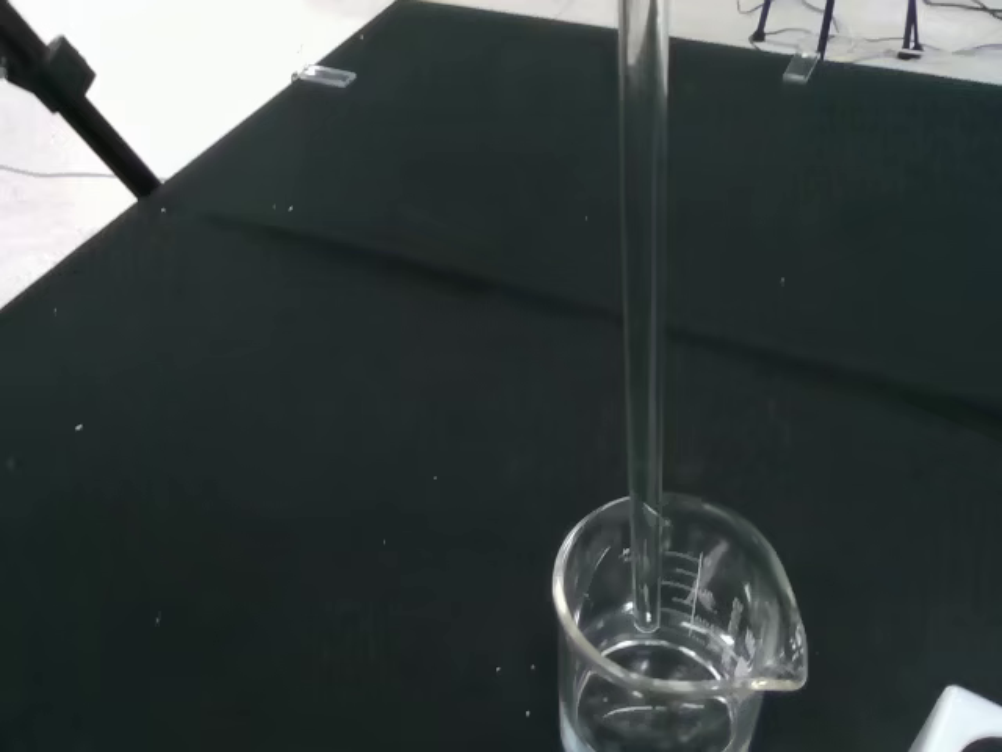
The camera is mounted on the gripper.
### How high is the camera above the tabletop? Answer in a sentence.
The camera is at 330 mm.

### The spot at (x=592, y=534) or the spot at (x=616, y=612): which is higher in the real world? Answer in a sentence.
It's the spot at (x=592, y=534).

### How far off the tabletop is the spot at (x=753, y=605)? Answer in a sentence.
It's 75 mm up.

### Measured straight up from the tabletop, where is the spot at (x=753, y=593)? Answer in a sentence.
Its height is 79 mm.

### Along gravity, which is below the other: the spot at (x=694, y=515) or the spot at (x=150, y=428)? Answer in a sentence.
It's the spot at (x=150, y=428).

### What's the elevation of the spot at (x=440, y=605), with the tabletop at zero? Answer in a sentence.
It's 0 mm up.

